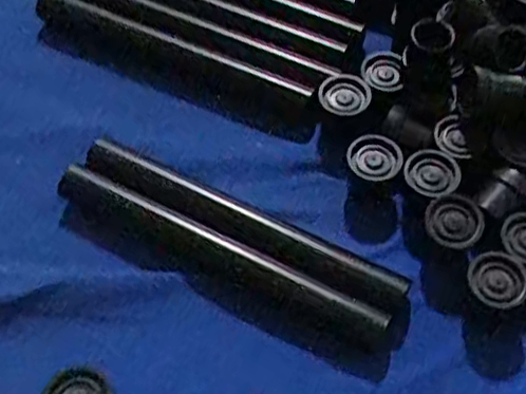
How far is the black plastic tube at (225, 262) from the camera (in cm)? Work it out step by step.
Opposite edges: (61, 176), (384, 333)
True size: about 21.9 cm
Apparent size = sqrt((384 - 61)^2 + (333 - 176)^2) = 359 px
Focal length: about 670 px
Distance = focal length * true size / apparent size = 670 * 21.9 / 359 = 40.9 cm
